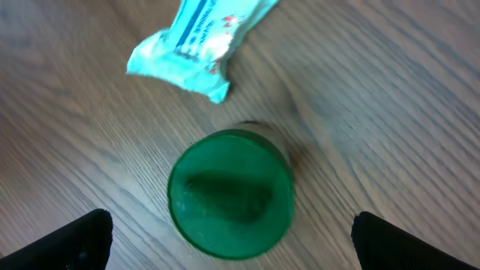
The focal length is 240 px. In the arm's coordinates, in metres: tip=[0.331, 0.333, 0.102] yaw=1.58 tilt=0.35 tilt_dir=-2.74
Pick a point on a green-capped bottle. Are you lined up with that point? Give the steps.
Green-capped bottle: pixel (230, 194)
Spot straight below the gripper: (244, 200)
Offset right in the picture ≈ -0.007 m
Offset up in the picture ≈ 0.002 m
Picture right, in the arm's axes = (cos(yaw), sin(yaw)) = (cos(1.58), sin(1.58)) = (-0.009, 1.000)
Picture up, in the arm's axes = (-sin(yaw), cos(yaw)) = (-1.000, -0.009)
Move = offset right × picture right + offset up × picture up = -0.007 × (-0.009, 1.000) + 0.002 × (-1.000, -0.009) = (-0.002, -0.007) m
Target = tip + move = (0.331, 0.333) + (-0.002, -0.007) = (0.329, 0.326) m
Distance to move = √((-0.002)² + (-0.007)²) = 0.007 m
Lined up (within 0.02 m)? 0.007 < 0.02, so yes
